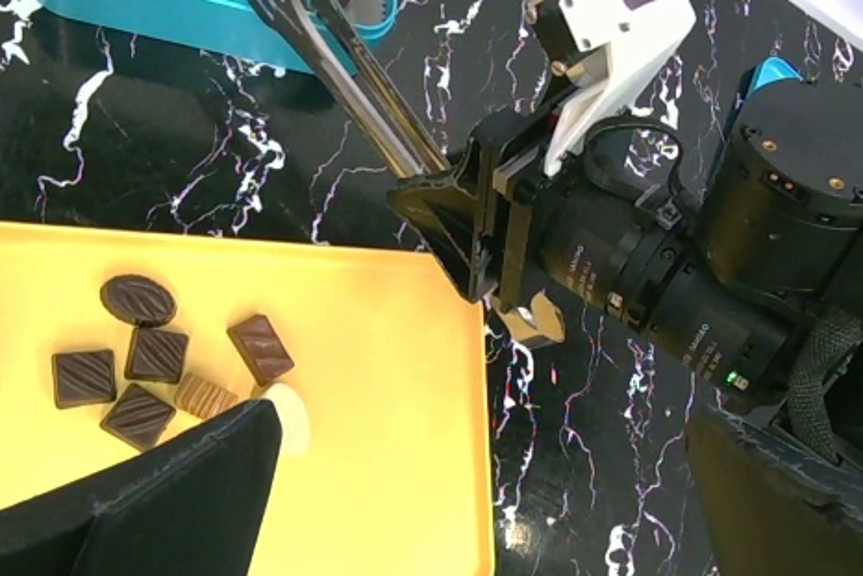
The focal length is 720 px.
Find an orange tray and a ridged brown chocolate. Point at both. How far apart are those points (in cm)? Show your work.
Orange tray: at (375, 539), depth: about 41.3 cm
Ridged brown chocolate: at (132, 299), depth: about 35.8 cm
Difference in the image plane: about 17.6 cm
Depth difference = 41.3 - 35.8 = 5.5 cm
Total distance = sqrt(difference in the image plane^2 + depth difference^2) = sqrt(17.6^2 + 5.5^2) = 18.4 cm
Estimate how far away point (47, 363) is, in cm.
34.8
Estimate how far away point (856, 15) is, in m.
0.70
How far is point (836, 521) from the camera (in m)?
0.09
